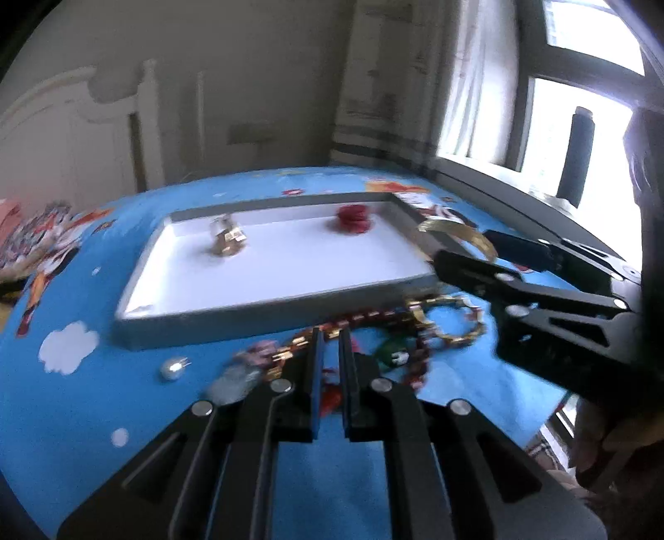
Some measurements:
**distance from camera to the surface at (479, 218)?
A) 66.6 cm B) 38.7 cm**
B

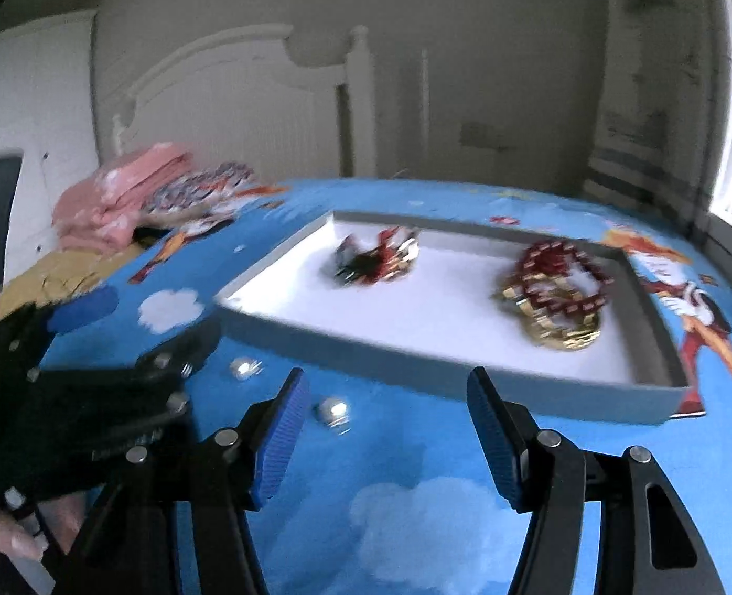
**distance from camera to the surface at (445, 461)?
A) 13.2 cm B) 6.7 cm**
A

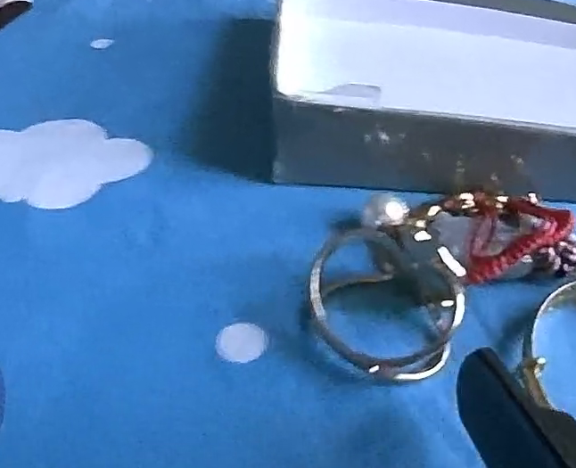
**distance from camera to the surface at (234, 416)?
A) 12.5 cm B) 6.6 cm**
A

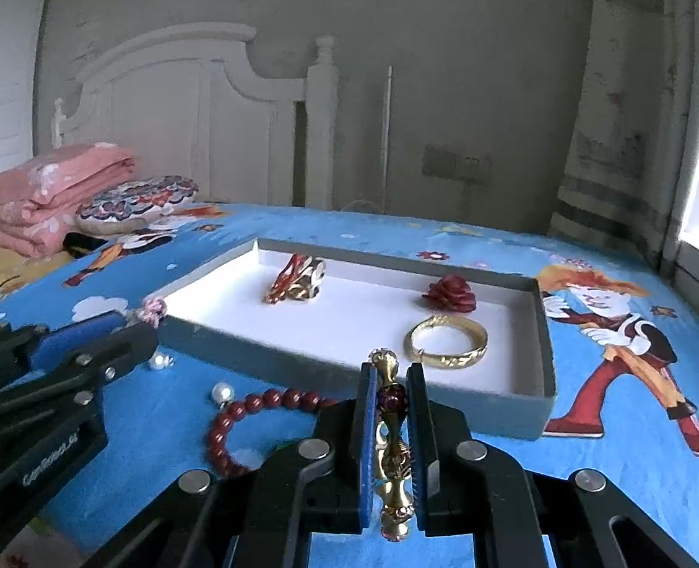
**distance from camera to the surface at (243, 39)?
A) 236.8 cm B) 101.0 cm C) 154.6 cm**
B

